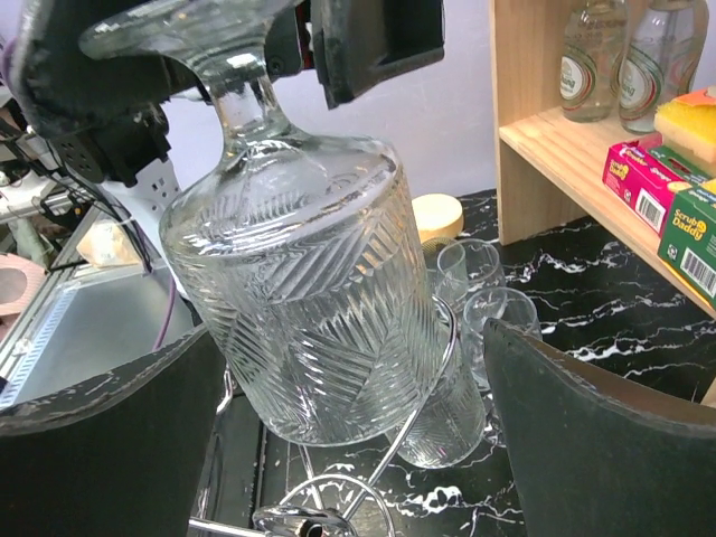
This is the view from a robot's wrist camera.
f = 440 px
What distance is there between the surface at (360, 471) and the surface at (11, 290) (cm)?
130.0
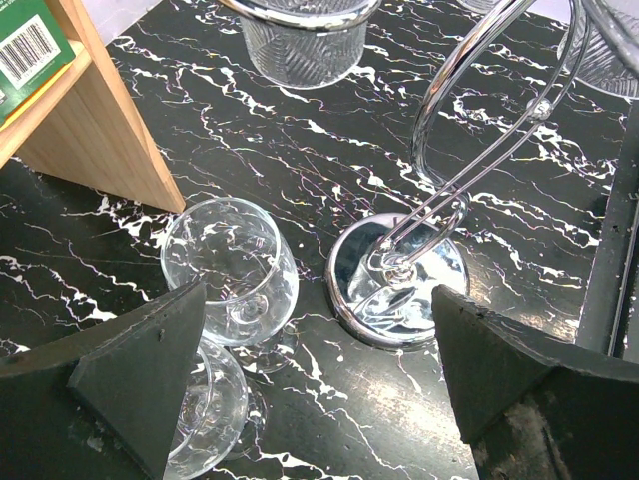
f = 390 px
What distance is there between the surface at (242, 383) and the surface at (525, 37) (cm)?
64.6
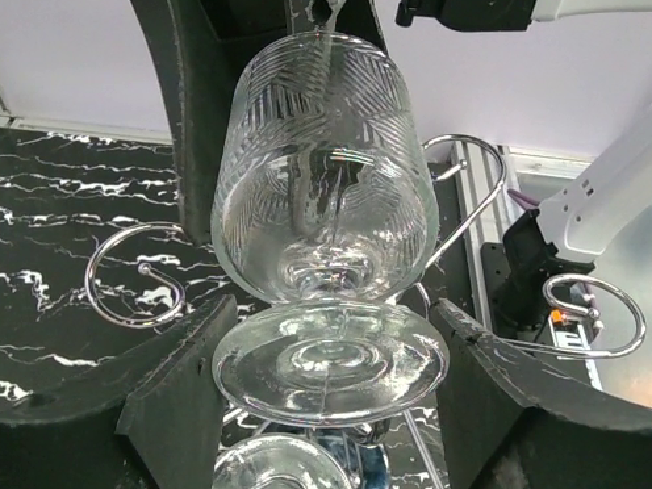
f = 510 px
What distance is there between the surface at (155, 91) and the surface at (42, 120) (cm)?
18.0
